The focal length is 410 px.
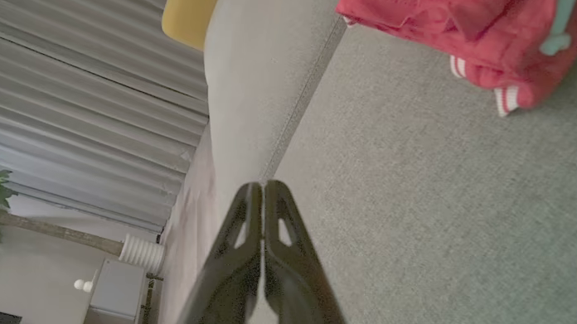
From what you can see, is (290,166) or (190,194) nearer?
(290,166)

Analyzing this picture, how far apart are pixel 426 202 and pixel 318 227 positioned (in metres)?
0.096

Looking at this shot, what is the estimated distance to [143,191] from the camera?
3.877 metres

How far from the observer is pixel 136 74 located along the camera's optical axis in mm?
3475

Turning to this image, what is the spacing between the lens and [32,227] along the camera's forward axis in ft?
10.160

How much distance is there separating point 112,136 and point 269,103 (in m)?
3.400

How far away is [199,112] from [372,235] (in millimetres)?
3619

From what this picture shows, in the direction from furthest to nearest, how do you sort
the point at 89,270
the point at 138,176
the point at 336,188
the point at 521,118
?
the point at 138,176, the point at 89,270, the point at 336,188, the point at 521,118

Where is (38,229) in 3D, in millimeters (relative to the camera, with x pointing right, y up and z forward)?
(-1991, -543, 3112)

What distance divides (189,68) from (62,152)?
1396mm

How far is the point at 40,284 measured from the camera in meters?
2.847

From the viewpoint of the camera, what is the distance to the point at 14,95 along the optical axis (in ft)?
10.906

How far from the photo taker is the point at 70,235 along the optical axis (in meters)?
3.191

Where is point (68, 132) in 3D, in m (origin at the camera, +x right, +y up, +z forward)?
(-1.975, 0.268, 3.536)

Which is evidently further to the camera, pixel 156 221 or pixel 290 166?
pixel 156 221

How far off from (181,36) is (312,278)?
9.361 ft

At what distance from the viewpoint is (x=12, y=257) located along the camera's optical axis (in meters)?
2.945

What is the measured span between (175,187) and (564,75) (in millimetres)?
3970

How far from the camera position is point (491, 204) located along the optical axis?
166mm

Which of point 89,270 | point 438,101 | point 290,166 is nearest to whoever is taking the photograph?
point 438,101

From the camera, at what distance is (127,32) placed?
131.44 inches

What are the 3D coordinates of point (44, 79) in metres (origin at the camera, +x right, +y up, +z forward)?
(-2.077, 0.700, 3.330)
